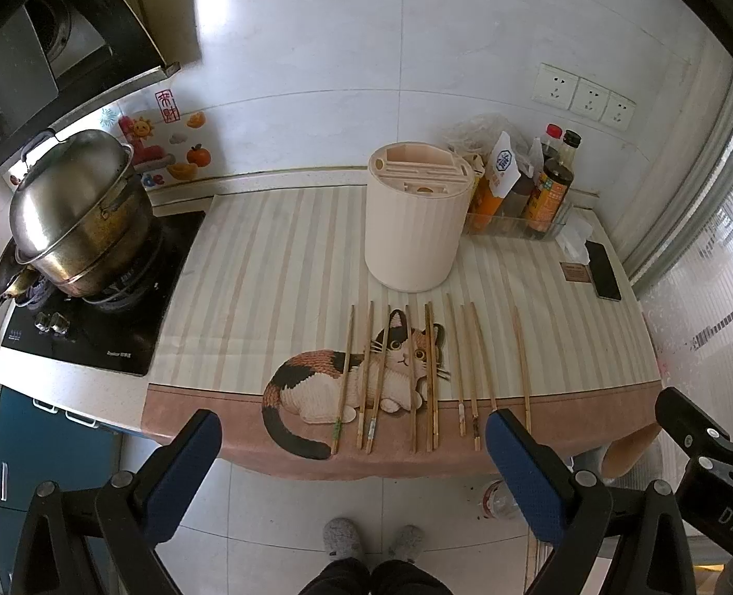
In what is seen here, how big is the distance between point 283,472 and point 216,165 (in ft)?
2.156

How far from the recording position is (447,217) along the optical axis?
15.88 inches

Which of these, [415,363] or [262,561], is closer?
[415,363]

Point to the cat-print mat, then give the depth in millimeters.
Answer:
[267, 276], 558 millimeters

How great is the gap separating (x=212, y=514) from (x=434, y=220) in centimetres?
128.2

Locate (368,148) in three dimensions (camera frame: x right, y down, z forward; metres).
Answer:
(0.006, -0.315, 0.618)

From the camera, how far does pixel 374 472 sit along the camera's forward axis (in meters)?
0.419

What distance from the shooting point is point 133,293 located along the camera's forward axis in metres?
0.511

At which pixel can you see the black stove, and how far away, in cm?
(90, 329), 48.6 cm

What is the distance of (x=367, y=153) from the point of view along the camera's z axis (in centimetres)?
62.9

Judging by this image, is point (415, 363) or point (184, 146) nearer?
point (415, 363)

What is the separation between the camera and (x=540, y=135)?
1.787 feet

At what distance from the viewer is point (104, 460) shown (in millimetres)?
869

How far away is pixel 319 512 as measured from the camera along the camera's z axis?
962mm

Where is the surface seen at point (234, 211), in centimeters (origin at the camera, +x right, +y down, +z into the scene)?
(-29.4, -19.7, 65.6)

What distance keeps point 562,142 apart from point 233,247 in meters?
0.695

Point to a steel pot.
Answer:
(75, 215)

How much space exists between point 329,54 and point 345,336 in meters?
0.493

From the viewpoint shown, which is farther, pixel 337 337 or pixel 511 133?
pixel 511 133

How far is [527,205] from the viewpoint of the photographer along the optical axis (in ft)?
1.865

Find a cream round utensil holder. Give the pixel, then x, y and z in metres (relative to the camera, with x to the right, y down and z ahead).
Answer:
(415, 220), at (0.063, -0.100, 0.401)
